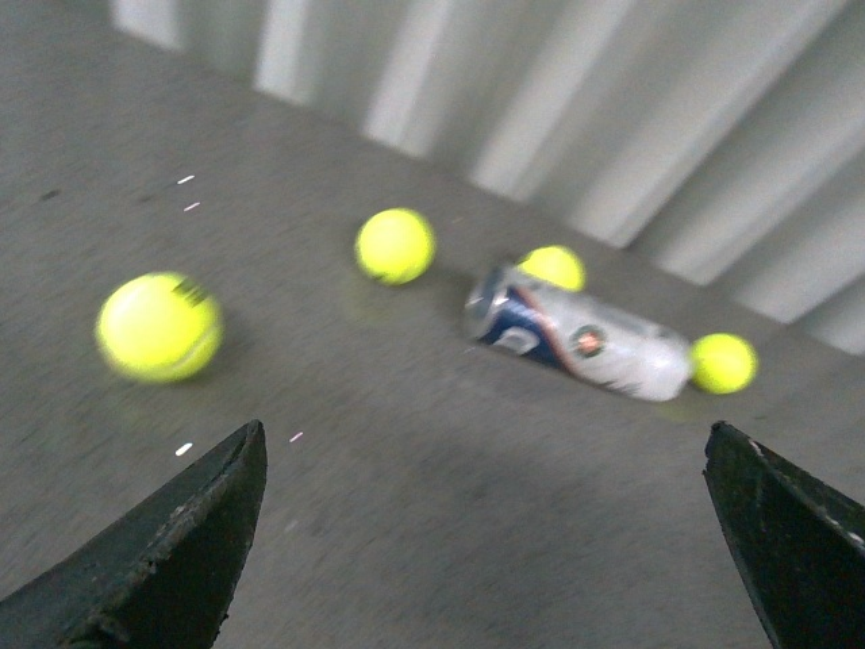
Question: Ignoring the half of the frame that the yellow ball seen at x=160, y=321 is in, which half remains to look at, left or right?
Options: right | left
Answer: right

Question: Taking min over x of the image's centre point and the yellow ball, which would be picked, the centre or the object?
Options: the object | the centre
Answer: the object

